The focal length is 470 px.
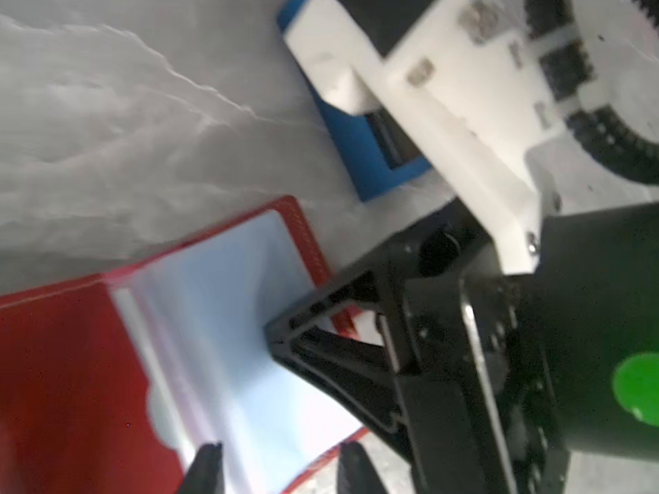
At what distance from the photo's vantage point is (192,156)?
205mm

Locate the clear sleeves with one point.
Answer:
(221, 346)

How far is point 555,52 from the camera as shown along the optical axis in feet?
0.35

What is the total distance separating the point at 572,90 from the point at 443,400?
71 millimetres

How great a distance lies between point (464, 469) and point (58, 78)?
0.655 ft

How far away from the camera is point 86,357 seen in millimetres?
157

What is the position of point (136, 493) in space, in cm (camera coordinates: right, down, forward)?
(-6.5, 7.6, 15.5)

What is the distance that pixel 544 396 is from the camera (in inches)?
4.62

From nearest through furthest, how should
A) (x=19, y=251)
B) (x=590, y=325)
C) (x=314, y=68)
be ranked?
(x=590, y=325) < (x=314, y=68) < (x=19, y=251)

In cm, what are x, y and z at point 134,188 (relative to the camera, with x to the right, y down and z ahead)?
(-8.5, -2.4, 19.1)

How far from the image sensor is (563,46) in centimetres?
10.7

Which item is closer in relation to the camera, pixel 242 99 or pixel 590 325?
pixel 590 325

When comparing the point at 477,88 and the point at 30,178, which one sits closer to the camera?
the point at 477,88

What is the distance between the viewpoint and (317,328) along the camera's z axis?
17.0cm

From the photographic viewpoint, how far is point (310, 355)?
16.9 cm

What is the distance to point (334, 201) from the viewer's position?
0.23m

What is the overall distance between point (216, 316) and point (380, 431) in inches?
3.17

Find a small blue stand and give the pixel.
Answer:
[364, 152]

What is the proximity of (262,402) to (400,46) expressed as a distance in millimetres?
136
